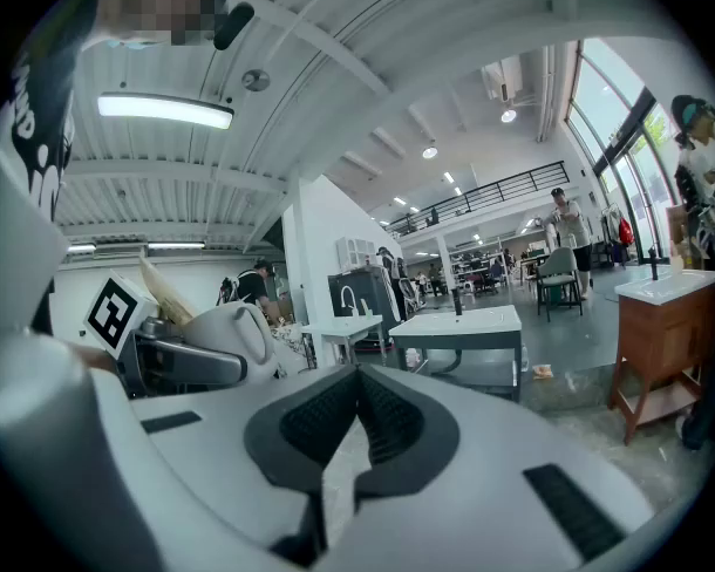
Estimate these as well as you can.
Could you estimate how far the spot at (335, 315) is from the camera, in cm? 215.5 cm
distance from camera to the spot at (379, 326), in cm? 155.3 cm
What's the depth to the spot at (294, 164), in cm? 206.4 cm
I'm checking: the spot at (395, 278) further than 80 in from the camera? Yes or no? Yes
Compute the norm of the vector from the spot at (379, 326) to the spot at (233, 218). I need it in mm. 3516 mm
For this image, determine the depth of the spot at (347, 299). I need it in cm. 187.7 cm
